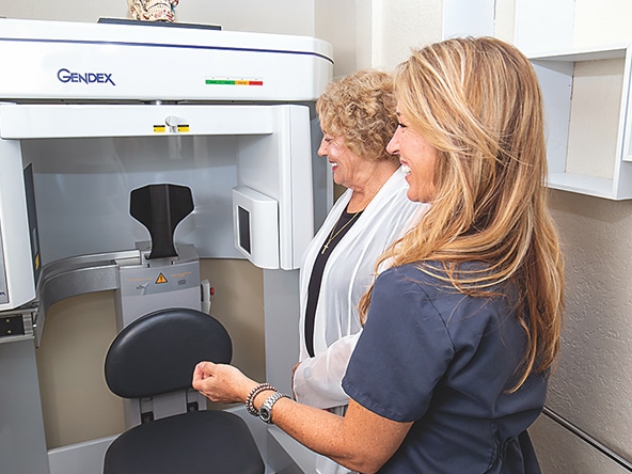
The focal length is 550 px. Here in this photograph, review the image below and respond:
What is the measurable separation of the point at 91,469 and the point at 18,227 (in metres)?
1.13

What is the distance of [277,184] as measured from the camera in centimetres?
151

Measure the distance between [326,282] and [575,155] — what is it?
609mm

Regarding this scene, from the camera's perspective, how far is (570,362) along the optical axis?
1.27m

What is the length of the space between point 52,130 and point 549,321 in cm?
108

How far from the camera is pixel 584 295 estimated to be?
1.22 metres

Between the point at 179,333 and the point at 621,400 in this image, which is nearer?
the point at 621,400

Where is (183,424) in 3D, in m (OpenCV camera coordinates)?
(-0.41, 0.57, 1.65)

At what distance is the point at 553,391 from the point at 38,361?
172 cm

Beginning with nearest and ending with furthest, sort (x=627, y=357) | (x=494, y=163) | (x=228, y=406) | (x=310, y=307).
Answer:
(x=494, y=163) < (x=627, y=357) < (x=310, y=307) < (x=228, y=406)

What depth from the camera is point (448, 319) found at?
772 millimetres

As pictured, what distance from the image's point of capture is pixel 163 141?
199 centimetres

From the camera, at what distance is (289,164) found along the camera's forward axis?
147 cm

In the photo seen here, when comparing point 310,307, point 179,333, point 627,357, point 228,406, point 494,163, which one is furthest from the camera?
point 228,406

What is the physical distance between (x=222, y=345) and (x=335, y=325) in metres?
0.55

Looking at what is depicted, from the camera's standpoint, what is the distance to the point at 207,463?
1.50 metres

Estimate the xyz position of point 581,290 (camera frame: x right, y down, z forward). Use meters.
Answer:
(0.57, 0.12, 1.23)

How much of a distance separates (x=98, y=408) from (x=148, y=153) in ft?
3.38

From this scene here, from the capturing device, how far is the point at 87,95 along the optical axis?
49.1 inches

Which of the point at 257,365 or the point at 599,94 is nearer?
the point at 599,94

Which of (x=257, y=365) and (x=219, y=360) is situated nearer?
(x=219, y=360)

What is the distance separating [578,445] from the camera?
1.27 meters

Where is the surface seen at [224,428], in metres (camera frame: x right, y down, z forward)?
(-0.28, 0.58, 1.64)
